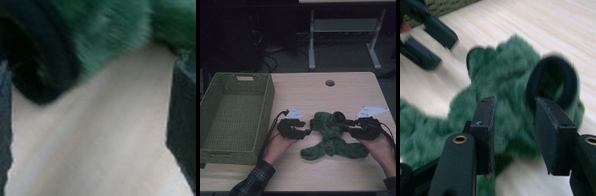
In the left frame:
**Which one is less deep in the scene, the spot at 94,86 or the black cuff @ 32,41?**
The black cuff @ 32,41.

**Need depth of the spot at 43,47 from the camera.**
About 0.131 meters.

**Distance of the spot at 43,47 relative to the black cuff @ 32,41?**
About 0.007 meters.

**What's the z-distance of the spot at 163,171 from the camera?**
About 0.158 meters.

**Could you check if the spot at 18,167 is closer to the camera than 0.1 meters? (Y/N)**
N.

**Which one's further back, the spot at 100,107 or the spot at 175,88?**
The spot at 100,107.

